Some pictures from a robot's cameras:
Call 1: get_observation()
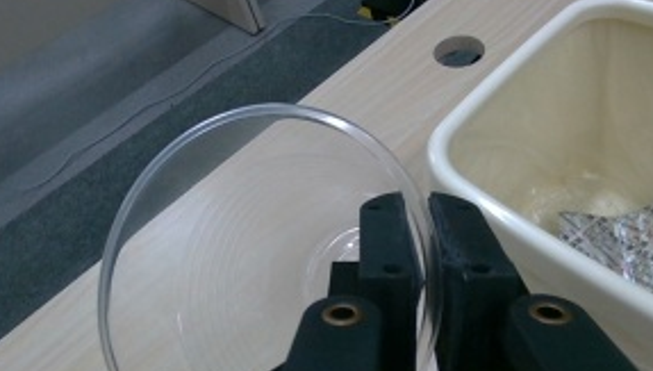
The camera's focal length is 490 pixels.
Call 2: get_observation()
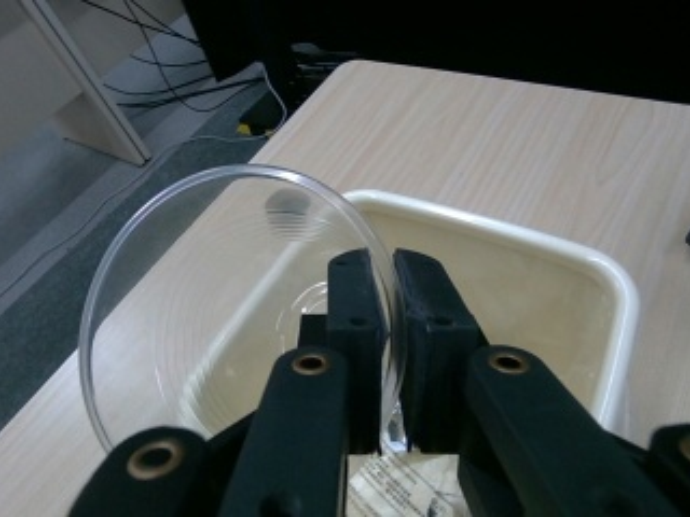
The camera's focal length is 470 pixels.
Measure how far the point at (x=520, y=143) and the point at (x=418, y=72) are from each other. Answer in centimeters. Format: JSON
{"value_cm": 17}

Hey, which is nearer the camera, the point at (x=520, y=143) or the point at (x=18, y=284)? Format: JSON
{"value": "point at (x=520, y=143)"}

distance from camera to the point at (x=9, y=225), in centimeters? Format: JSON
{"value_cm": 164}

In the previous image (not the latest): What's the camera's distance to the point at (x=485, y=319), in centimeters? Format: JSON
{"value_cm": 8}

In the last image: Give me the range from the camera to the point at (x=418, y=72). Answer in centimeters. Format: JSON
{"value_cm": 57}

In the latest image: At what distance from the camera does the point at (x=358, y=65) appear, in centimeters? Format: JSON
{"value_cm": 60}

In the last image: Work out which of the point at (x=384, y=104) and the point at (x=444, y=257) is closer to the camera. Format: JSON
{"value": "point at (x=444, y=257)"}

